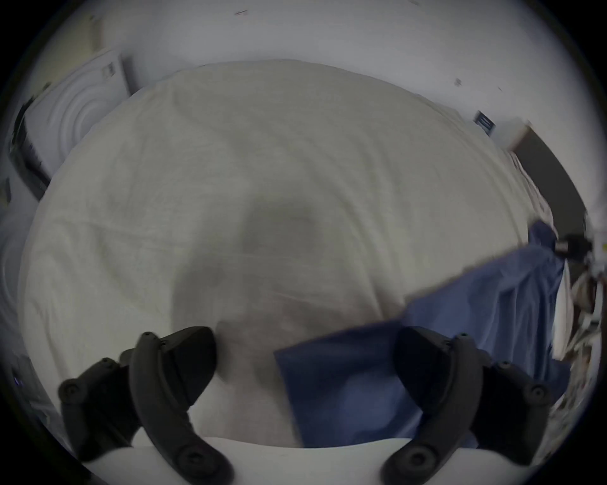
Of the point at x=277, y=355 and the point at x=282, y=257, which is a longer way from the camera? I'd go with the point at x=282, y=257.
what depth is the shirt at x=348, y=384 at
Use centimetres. Looks like 7.6 cm.
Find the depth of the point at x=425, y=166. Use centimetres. Close to 17.0 cm.
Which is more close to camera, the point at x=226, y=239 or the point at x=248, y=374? Pretty sure it's the point at x=248, y=374.
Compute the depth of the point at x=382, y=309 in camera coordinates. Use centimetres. It's about 9.5 cm away.
